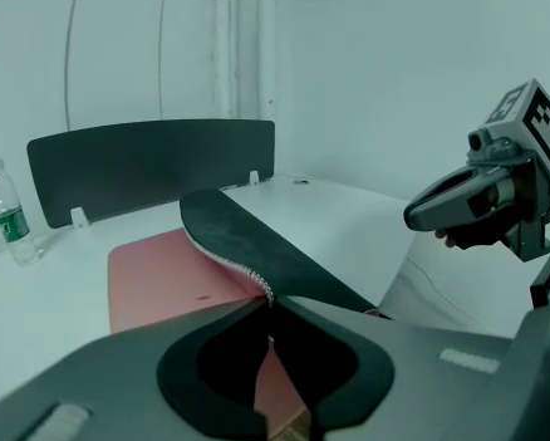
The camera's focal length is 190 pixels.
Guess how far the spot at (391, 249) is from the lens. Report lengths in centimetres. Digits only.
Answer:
35.8
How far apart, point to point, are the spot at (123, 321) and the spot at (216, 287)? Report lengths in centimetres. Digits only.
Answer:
13.3
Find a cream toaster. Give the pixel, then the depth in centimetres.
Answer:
no cream toaster visible
